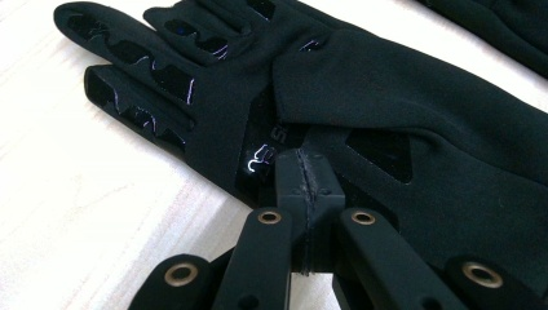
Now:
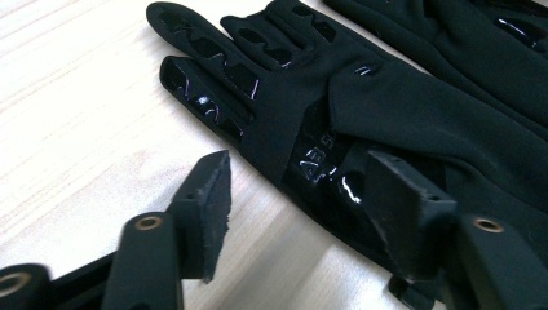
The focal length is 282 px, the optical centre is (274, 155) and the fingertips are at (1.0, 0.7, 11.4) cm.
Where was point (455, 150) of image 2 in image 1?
[417, 120]
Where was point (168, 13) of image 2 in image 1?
[79, 16]
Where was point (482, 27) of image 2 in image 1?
out of view
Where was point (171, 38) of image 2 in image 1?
[87, 45]
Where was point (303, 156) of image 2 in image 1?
[253, 157]
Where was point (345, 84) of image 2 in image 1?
[290, 65]
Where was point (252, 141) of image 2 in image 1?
[197, 149]
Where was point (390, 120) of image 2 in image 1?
[344, 100]
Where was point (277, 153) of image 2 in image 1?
[224, 158]
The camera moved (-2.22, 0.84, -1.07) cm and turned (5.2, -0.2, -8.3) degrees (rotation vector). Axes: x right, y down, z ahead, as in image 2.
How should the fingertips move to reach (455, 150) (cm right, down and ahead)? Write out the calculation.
Same point in image 1: (417, 120)
Lens distortion: small
Corrected for the turn = (417, 120) rotated by (-5.2, 0.2, 8.3) degrees = (419, 167)
Parallax in x = 419 - 455 = -36 px
Pixels from centre = 419 - 274 = 145 px
Depth = (focal length * move right - pixels from centre * move ahead) / parallax = (282 * (-2.22) - 145 * (-1.07)) / (-36) = (-626.04 - (-155.15)) / (-36) = -470.89 / (-36) = 13.1 cm
Right of the camera = (x - centre x) * depth / focal length = (455 - 274) * 13.1 / 282 = 8.4 cm
Down from the camera = (y - centre y) * depth / focal length = (150 - 155) * 13.1 / 282 = -0.2 cm
Offset = (right, down, depth) - fingertips = (8.4, -0.2, 13.1) - (1.0, 0.7, 11.4) = (7.4, -0.9, 1.7) cm
Would closing now pinch that exact spot? no
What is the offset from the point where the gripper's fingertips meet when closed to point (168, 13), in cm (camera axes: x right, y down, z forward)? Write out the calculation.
Same point in image 1: (79, 16)
Lens distortion: small
Corrected for the turn = (79, 16) rotated by (-5.2, 0.2, 8.3) degrees = (108, 22)
Parallax in x = 108 - 168 = -60 px
Pixels from centre = 108 - 274 = -166 px
Depth = (focal length * move right - pixels from centre * move ahead) / parallax = (282 * (-2.22) - (-166) * (-1.07)) / (-60) = (-626.04 - 177.62) / (-60) = -803.66 / (-60) = 13.4 cm
Right of the camera = (x - centre x) * depth / focal length = (168 - 274) * 13.4 / 282 = -5.0 cm
Down from the camera = (y - centre y) * depth / focal length = (13 - 155) * 13.4 / 282 = -6.7 cm
Offset = (right, down, depth) - fingertips = (-5.0, -6.7, 13.4) - (1.0, 0.7, 11.4) = (-6.0, -7.4, 2.0) cm
Would closing now pinch that exact spot? no
